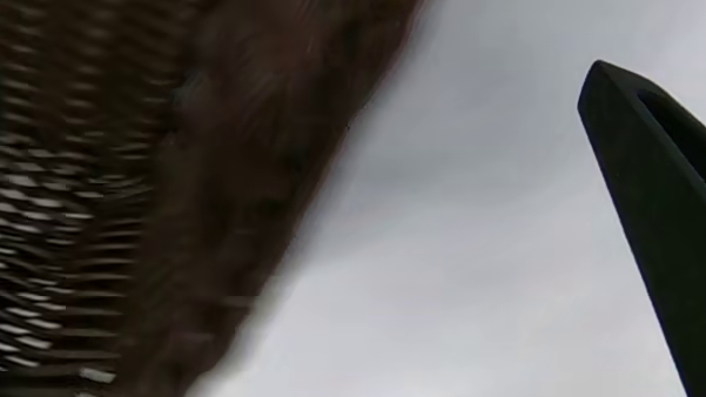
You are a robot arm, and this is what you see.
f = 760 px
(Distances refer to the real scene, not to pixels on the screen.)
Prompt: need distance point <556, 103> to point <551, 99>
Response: around 0.3 centimetres

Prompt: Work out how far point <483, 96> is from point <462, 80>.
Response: around 1.4 centimetres

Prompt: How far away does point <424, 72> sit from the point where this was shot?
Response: around 38.6 centimetres

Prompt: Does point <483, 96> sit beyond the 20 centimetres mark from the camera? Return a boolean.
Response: true

